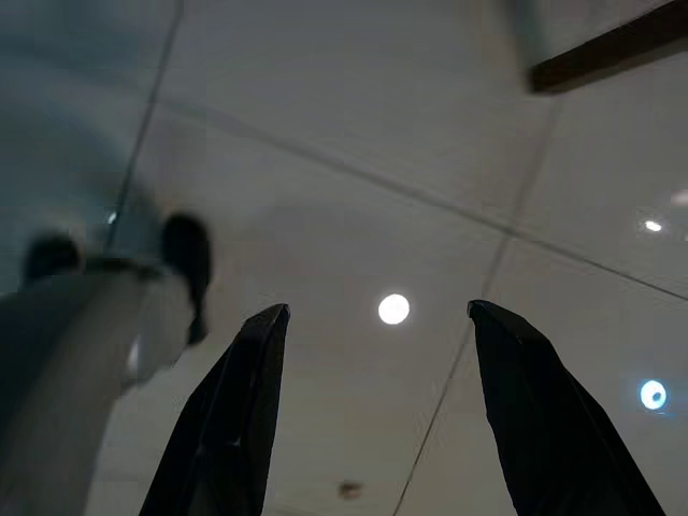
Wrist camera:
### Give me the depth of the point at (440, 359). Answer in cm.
73.5

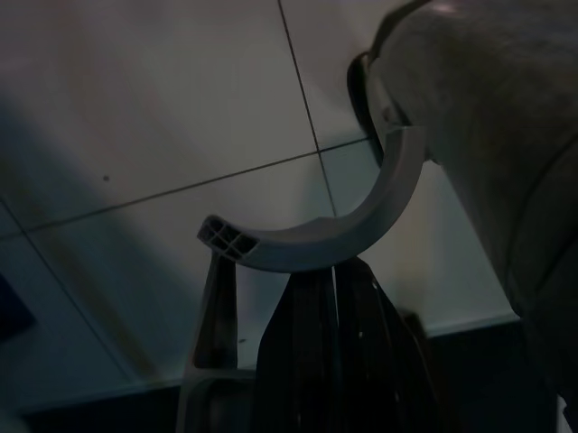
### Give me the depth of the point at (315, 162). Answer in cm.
63.7

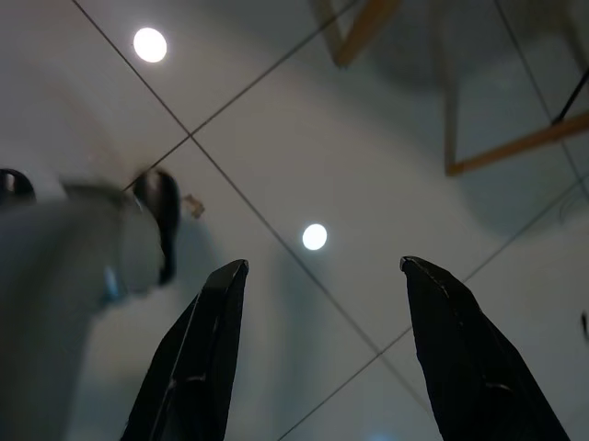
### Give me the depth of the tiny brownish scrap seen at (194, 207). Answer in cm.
69.0

